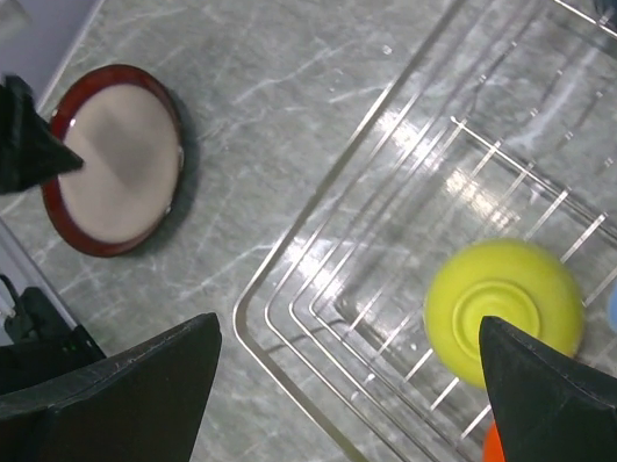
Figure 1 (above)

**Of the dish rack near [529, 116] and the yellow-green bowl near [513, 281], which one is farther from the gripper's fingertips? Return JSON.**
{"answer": "dish rack"}

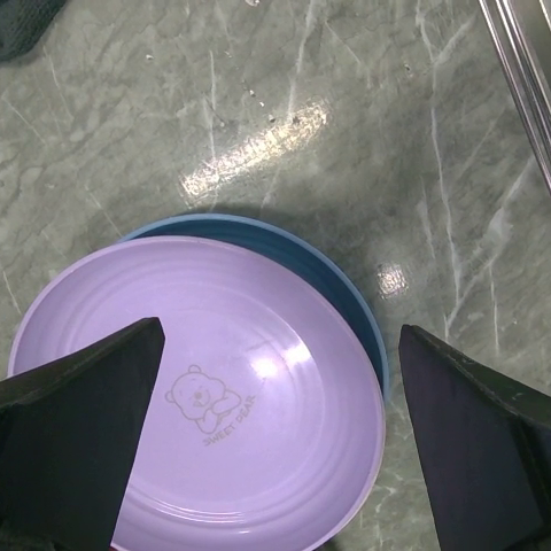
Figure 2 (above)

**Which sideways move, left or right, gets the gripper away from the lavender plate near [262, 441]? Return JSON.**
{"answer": "right"}

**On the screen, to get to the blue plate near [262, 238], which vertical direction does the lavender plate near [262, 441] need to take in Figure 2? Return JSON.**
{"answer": "up"}

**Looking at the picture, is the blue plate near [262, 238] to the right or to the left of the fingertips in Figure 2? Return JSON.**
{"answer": "left"}

